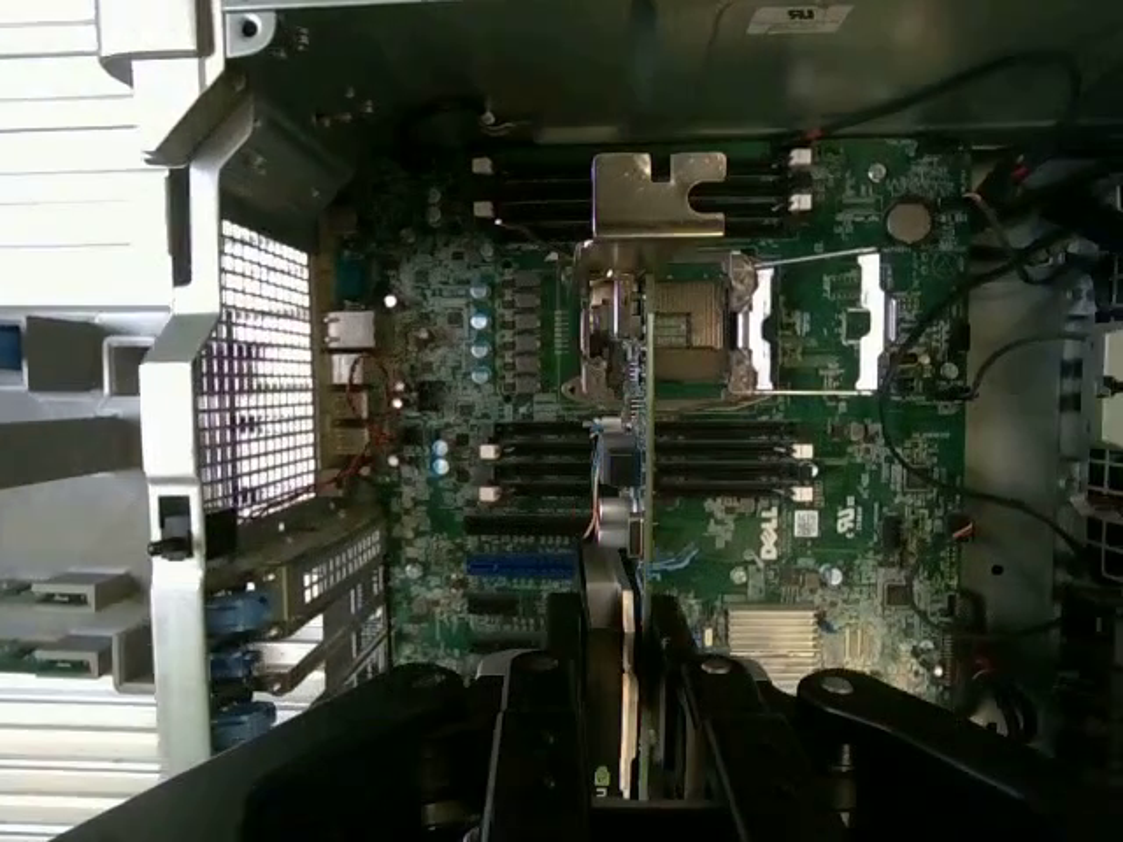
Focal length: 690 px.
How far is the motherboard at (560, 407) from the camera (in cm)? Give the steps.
True span ≈ 26.7 cm
Edge pixels: (321, 400), (878, 418)
Span in the image = √((878 − 321)² + (418 − 400)²) = 557 px
Distance = focal length × true span / span in the image = 690 × 26.7 / 557 = 33.1 cm
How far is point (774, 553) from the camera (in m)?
0.340
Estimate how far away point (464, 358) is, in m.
0.347
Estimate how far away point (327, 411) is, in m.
0.327
